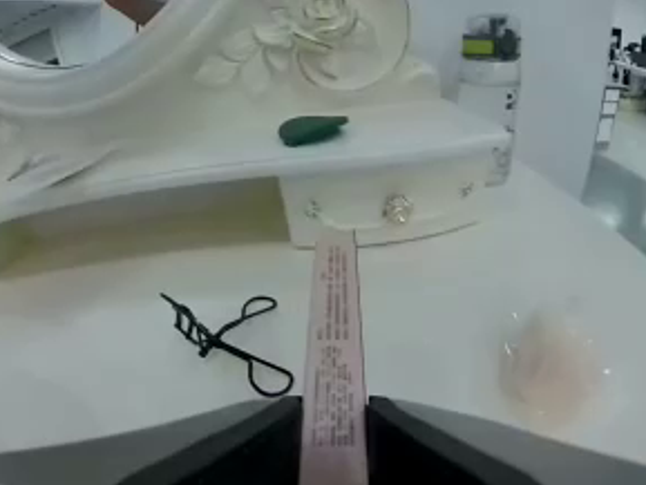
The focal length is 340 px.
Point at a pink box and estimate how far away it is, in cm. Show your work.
Pixel: (334, 320)
Endpoints: (305, 371), (363, 371)
Size in pixels = 363 − 305 = 58 px
Actual size ≈ 2.1 cm
Depth = focal length × actual size / size in pixels = 340 × 2.1 / 58 = 12.3 cm
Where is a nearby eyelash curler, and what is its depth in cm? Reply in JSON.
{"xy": [224, 329], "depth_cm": 21.3}
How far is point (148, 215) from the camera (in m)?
0.370
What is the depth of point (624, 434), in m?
0.126
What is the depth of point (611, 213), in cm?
184.4
